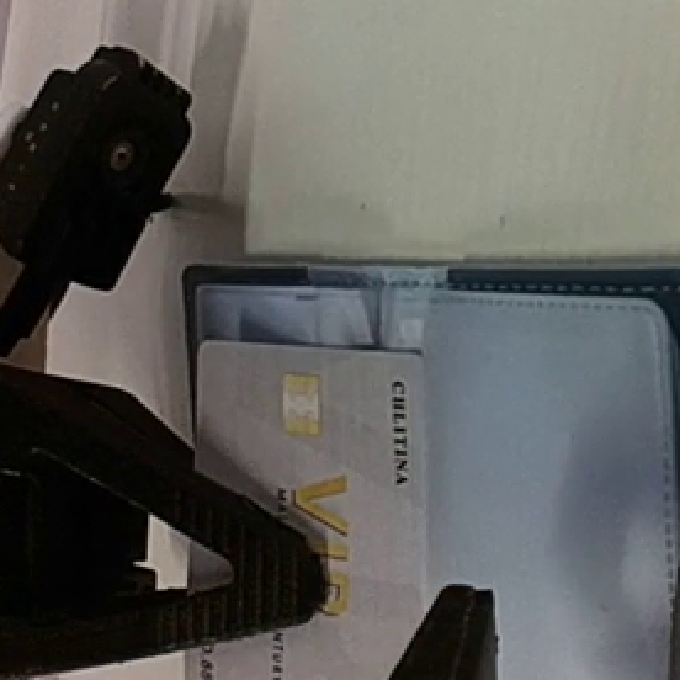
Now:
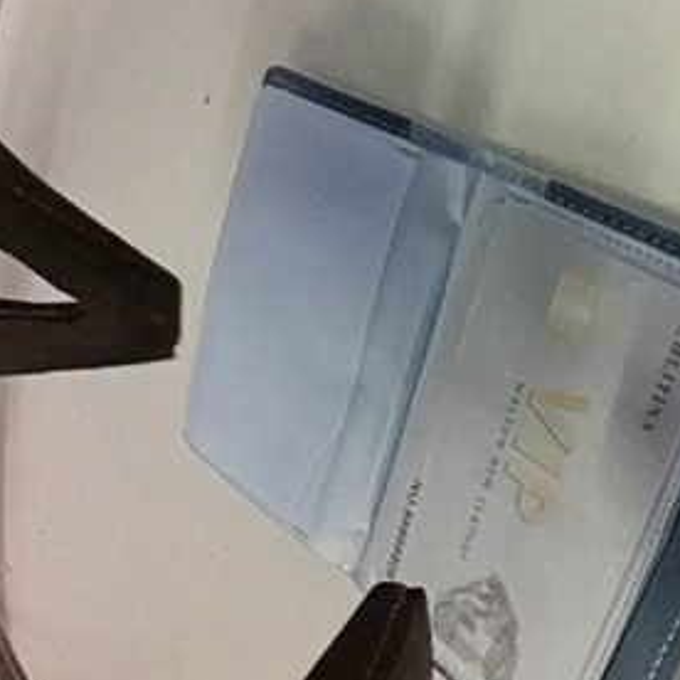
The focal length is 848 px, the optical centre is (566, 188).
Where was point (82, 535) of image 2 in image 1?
hidden
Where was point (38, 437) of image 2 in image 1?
hidden
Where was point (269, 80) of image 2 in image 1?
moved
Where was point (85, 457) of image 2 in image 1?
hidden
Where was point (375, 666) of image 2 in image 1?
on the gripper
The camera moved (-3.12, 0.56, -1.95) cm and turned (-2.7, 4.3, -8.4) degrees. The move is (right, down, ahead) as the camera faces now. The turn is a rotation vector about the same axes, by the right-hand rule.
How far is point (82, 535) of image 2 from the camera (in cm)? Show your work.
In image 1: hidden, so can't triangulate
Depth by eye ≈ 28.7 cm
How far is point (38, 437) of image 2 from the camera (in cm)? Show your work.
In image 1: hidden, so can't triangulate
Depth by eye ≈ 32.4 cm
